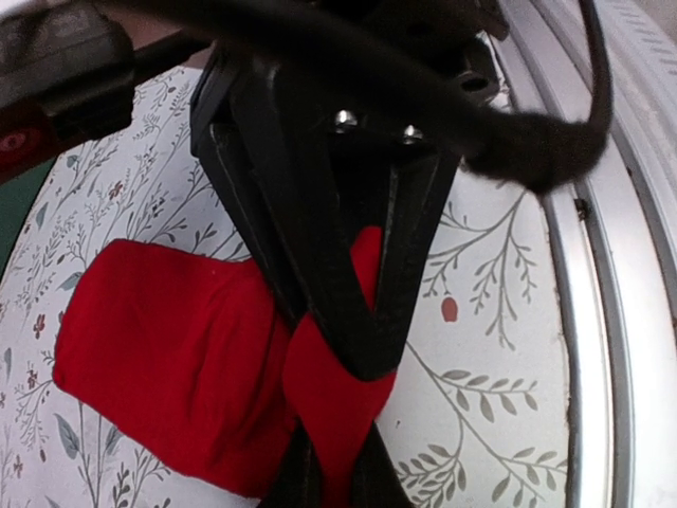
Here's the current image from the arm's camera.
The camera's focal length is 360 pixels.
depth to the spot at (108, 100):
6 centimeters
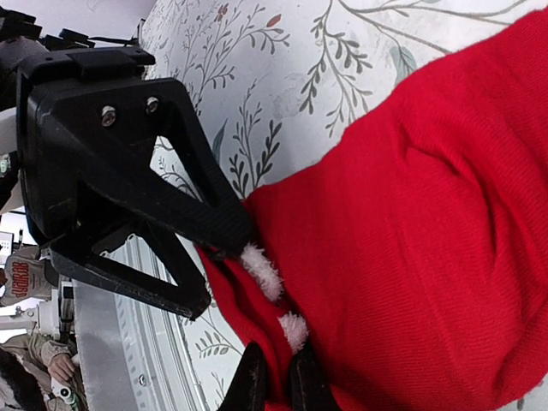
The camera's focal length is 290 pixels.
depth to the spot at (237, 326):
9 centimeters
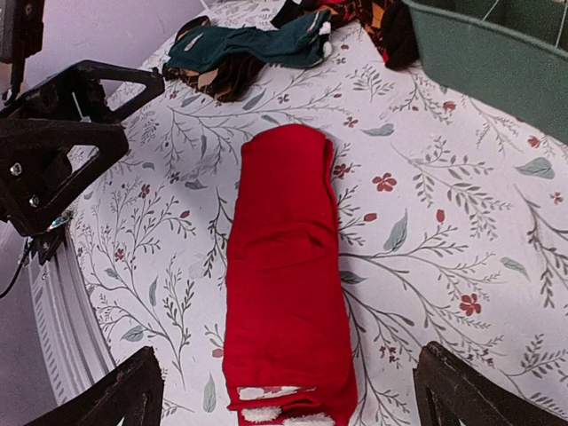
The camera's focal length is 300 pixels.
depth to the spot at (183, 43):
39 centimeters
